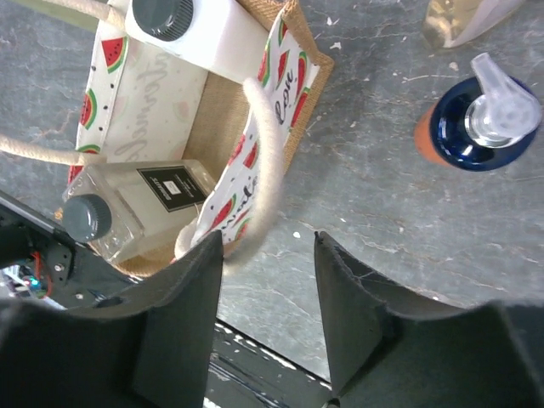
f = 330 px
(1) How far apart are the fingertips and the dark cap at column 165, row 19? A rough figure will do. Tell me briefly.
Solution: It's 6 inches.
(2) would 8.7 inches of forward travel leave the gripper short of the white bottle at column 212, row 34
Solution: No.
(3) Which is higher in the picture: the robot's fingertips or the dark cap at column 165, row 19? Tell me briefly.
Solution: The dark cap at column 165, row 19 is higher in the picture.
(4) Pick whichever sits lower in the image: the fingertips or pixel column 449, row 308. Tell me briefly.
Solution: In the image, pixel column 449, row 308 appears lower than the fingertips.
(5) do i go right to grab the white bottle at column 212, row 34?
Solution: No.
